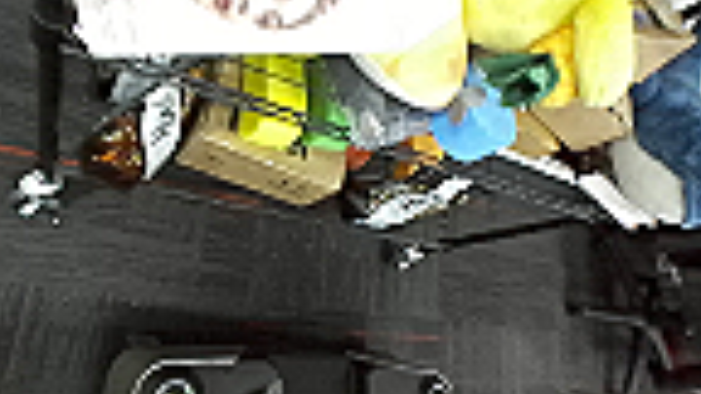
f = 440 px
which is deeper the spot at pixel x=299, y=347 or the spot at pixel x=435, y=347
the spot at pixel x=435, y=347
which is deeper the dark carpet floor at x=177, y=279 or the spot at pixel x=70, y=347
the dark carpet floor at x=177, y=279
which is deeper the spot at pixel x=606, y=308 or the spot at pixel x=309, y=17
the spot at pixel x=606, y=308
which is deeper the spot at pixel x=533, y=352 or the spot at pixel x=255, y=12
the spot at pixel x=533, y=352
Measure the straight-line distance from the dark carpet floor at x=177, y=279 to the spot at pixel x=435, y=347. I need it in cm.
77.3 cm
